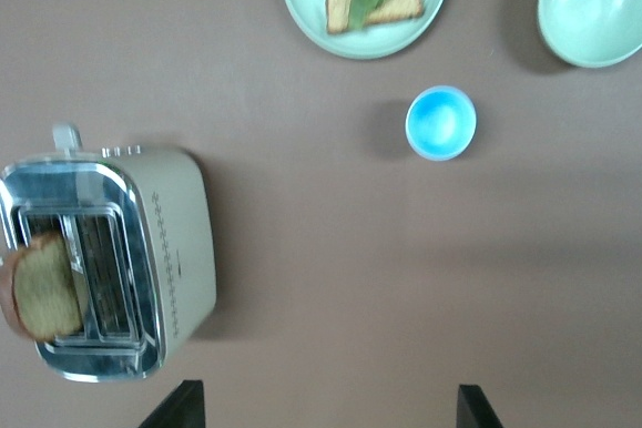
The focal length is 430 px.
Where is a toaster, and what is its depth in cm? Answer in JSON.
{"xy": [126, 206], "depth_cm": 42.5}
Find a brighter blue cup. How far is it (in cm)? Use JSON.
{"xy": [441, 119], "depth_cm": 53.9}
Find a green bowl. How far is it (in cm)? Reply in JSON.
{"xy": [597, 19], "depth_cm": 50.1}
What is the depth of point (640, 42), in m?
0.470
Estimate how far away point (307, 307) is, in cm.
63.9
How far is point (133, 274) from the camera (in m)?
0.448
